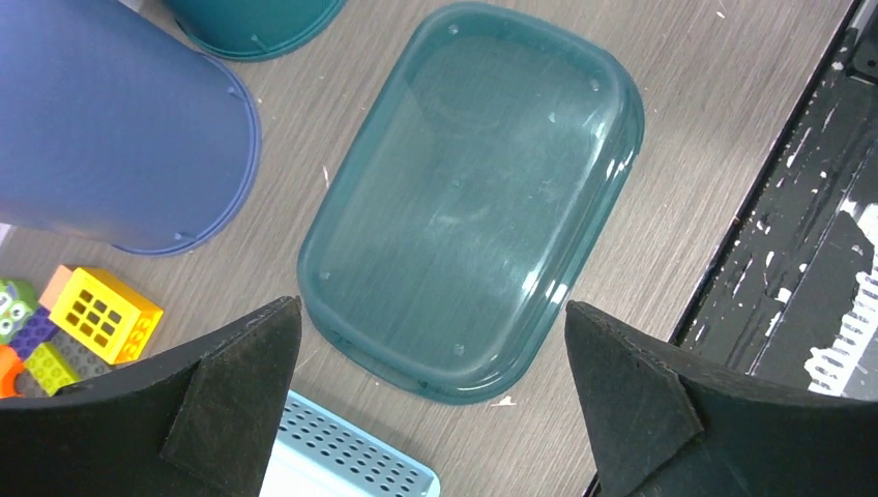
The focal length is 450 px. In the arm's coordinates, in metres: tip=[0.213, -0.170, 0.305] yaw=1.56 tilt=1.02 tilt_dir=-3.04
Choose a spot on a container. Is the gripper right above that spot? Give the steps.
Container: at (486, 168)
Going straight down, the gripper lands at: (486, 311)
Offset right in the picture ≈ 0.002 m
Offset up in the picture ≈ 0.128 m
Picture right, in the arm's axes = (cos(yaw), sin(yaw)) = (cos(1.56), sin(1.56)) = (0.011, 1.000)
Picture up, in the arm's axes = (-sin(yaw), cos(yaw)) = (-1.000, 0.011)
Move = offset right * picture right + offset up * picture up = 0.002 * (0.011, 1.000) + 0.128 * (-1.000, 0.011) = (-0.128, 0.003) m
Target = tip + move = (0.213, -0.170) + (-0.128, 0.003) = (0.085, -0.167) m
Length of the move = sqrt((-0.128)^2 + 0.003^2) = 0.128 m
Lined up (within 0.02 m)? 0.128 >= 0.02, so no
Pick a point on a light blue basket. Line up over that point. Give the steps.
Light blue basket: at (333, 461)
Going straight down, the gripper lands at: (486, 311)
Offset right in the picture ≈ -0.129 m
Offset up in the picture ≈ -0.125 m
Picture right, in the arm's axes = (cos(yaw), sin(yaw)) = (cos(1.56), sin(1.56)) = (0.011, 1.000)
Picture up, in the arm's axes = (-sin(yaw), cos(yaw)) = (-1.000, 0.011)
Move = offset right * picture right + offset up * picture up = -0.129 * (0.011, 1.000) + (-0.125) * (-1.000, 0.011) = (0.124, -0.130) m
Target = tip + move = (0.213, -0.170) + (0.124, -0.130) = (0.337, -0.300) m
Length of the move = sqrt(0.124^2 + (-0.130)^2) = 0.180 m
Lined up before the move (within 0.02 m)? 0.180 >= 0.02, so no
